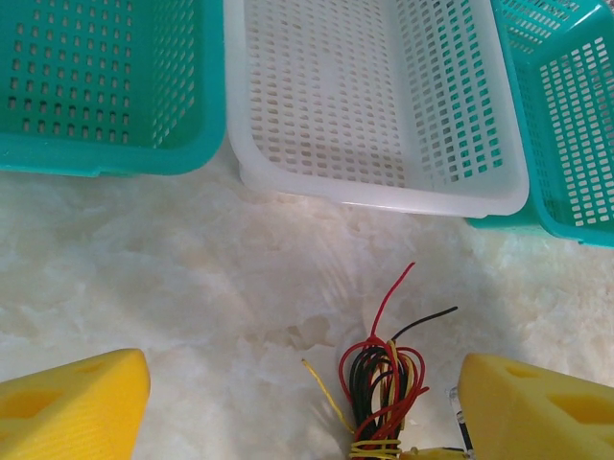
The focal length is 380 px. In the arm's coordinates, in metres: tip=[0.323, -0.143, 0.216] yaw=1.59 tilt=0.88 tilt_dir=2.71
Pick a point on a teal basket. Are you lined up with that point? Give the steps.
Teal basket: pixel (111, 83)
Spot straight below the gripper: (168, 359)
Error right in the picture ≈ -0.066 m
Error up in the picture ≈ 0.204 m
Picture right, in the arm's axes = (cos(yaw), sin(yaw)) = (cos(1.59), sin(1.59)) = (-0.019, 1.000)
Picture up, in the arm's axes = (-sin(yaw), cos(yaw)) = (-1.000, -0.019)
Move = error right × picture right + error up × picture up = -0.066 × (-0.019, 1.000) + 0.204 × (-1.000, -0.019) = (-0.203, -0.070) m
New position = tip + move = (0.323, -0.143) + (-0.203, -0.070) = (0.120, -0.213) m
Distance to move = √((-0.203)² + (-0.070)²) = 0.215 m
Lined up (within 0.02 m)? 0.215 ≥ 0.02, so no
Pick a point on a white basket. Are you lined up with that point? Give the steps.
White basket: pixel (369, 103)
Spot straight below the gripper: (168, 359)
Error right in the picture ≈ 0.176 m
Error up in the picture ≈ 0.260 m
Picture right, in the arm's axes = (cos(yaw), sin(yaw)) = (cos(1.59), sin(1.59)) = (-0.019, 1.000)
Picture up, in the arm's axes = (-sin(yaw), cos(yaw)) = (-1.000, -0.019)
Move = error right × picture right + error up × picture up = 0.176 × (-0.019, 1.000) + 0.260 × (-1.000, -0.019) = (-0.263, 0.171) m
New position = tip + move = (0.323, -0.143) + (-0.263, 0.171) = (0.060, 0.028) m
Distance to move = √((-0.263)² + 0.171²) = 0.314 m
Lined up (within 0.02 m)? 0.314 ≥ 0.02, so no
